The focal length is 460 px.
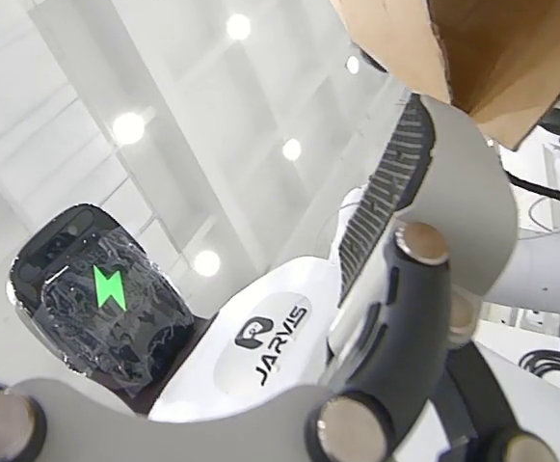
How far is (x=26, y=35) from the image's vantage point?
4.950 meters

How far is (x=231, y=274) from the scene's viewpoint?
7588 mm

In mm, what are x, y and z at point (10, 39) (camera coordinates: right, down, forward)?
(-3308, -2243, 4866)

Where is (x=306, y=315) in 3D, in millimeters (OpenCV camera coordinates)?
(16, 69, 413)

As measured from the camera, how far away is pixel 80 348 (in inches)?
19.82

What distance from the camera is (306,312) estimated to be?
415 mm

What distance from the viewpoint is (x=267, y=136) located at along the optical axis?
25.575 feet

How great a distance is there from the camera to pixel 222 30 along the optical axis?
6.929 meters

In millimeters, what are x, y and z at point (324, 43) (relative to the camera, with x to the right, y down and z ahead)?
(799, -3313, 8275)

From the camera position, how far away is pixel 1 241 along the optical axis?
6.244 m

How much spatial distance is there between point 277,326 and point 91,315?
223mm

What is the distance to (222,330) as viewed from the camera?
17.61 inches

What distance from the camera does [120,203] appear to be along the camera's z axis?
243.30 inches
